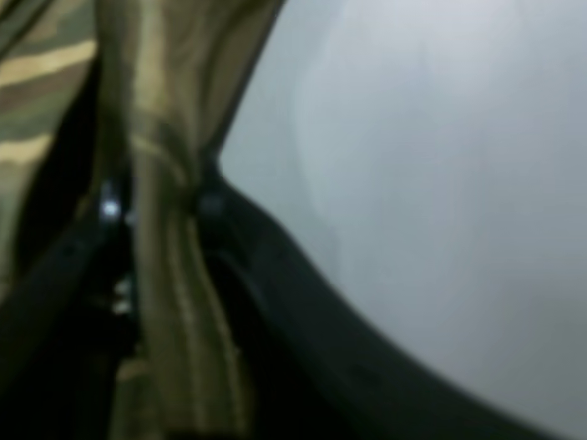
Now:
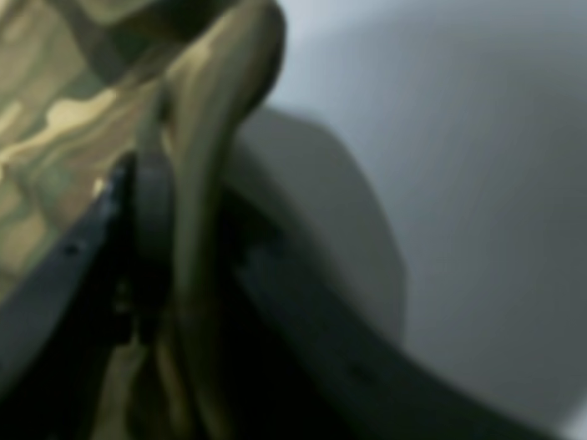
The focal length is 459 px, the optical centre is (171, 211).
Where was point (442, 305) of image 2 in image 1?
out of view
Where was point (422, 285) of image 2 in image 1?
out of view
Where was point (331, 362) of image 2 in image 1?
on the gripper
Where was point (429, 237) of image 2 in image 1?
out of view
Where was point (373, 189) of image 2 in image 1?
out of view
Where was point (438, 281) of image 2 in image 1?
out of view
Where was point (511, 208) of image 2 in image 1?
out of view
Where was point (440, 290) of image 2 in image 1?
out of view
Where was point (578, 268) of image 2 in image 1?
out of view
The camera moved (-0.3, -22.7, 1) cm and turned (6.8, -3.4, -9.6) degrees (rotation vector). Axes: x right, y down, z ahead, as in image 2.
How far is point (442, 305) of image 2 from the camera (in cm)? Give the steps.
In image 1: out of view, so can't triangulate
Depth by eye ≈ 14.3 cm
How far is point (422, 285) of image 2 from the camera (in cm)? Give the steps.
In image 1: out of view, so can't triangulate
Depth by eye ≈ 14.6 cm
